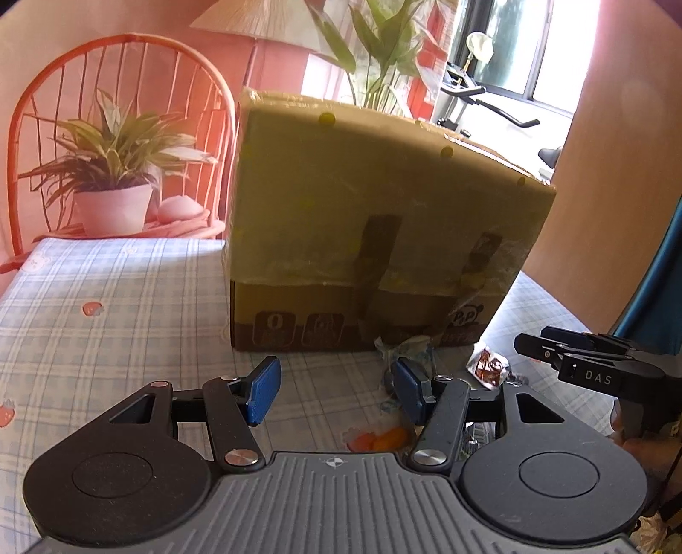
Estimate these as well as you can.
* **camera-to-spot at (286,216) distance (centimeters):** 21.7
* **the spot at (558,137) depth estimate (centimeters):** 103.4
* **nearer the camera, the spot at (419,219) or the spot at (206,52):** spot at (419,219)
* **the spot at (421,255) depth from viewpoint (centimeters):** 26.4
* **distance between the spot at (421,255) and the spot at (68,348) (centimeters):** 34.8
